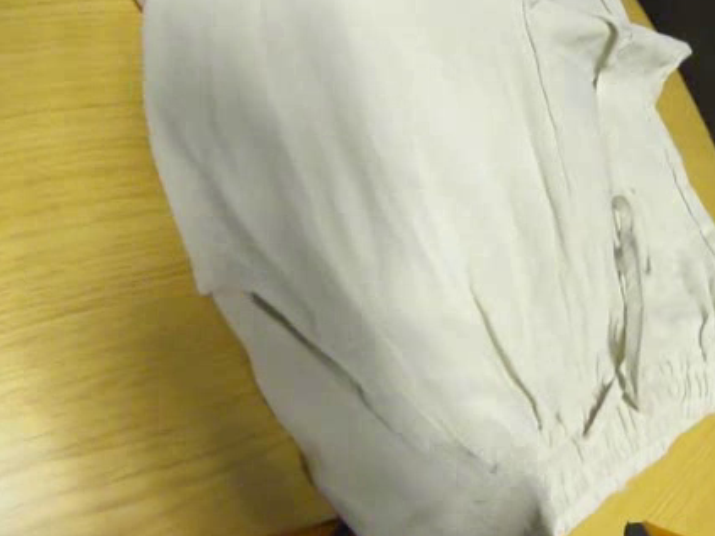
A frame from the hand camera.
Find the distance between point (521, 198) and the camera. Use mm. approx. 203 millimetres
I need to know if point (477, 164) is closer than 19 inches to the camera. yes
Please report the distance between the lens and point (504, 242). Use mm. approx. 190 millimetres
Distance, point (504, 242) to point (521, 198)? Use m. approx. 0.03 metres
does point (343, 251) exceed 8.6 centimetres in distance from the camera yes
